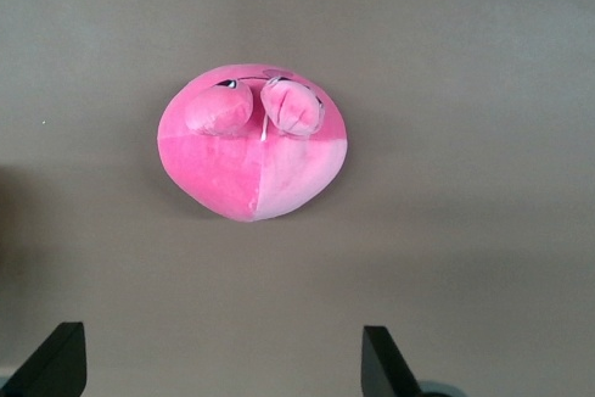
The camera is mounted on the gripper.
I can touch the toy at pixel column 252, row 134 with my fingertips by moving 0.01 meters right, 0.06 meters up and 0.25 meters forward.
